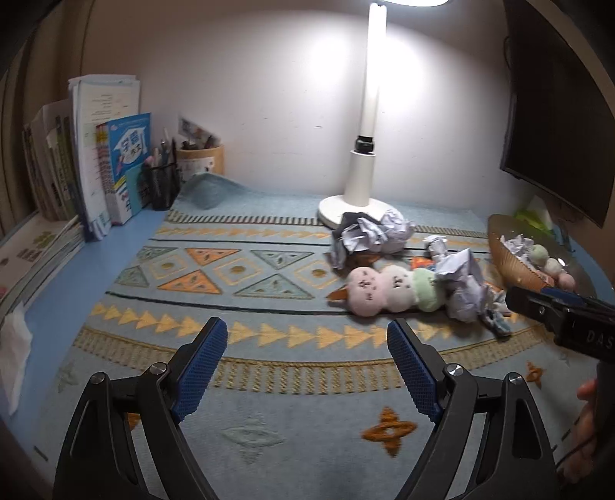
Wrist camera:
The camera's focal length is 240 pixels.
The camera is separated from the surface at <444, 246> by 292 millimetres.
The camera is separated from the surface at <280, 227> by 369 millimetres.
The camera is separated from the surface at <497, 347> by 183 millimetres.
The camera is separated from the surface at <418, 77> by 332 millimetres.
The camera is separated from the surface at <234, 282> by 259 millimetres.
